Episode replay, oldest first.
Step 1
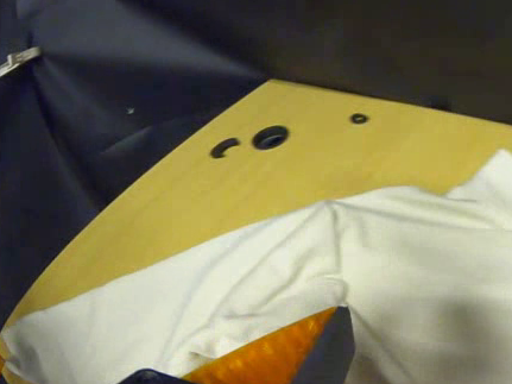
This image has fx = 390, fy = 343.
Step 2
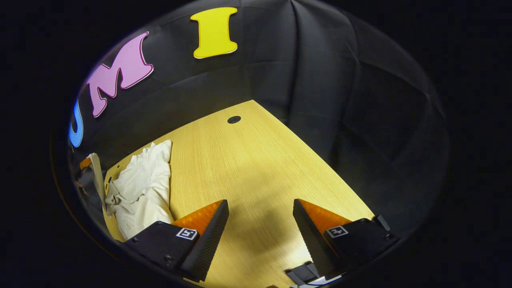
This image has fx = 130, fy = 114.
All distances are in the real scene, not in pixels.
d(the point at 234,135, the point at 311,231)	38 cm
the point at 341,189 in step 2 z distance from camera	21 cm
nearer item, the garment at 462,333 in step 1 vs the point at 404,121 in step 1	The garment at 462,333 in step 1
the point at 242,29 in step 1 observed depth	49 cm
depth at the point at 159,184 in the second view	27 cm
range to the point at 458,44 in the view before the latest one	31 cm
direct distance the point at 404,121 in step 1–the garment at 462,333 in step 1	32 cm
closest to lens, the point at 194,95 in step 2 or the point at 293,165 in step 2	The point at 293,165 in step 2
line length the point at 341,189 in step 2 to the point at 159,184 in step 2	46 cm
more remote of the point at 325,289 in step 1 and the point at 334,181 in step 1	The point at 334,181 in step 1
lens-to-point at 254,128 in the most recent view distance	42 cm
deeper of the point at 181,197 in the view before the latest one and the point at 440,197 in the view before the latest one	The point at 181,197 in the view before the latest one
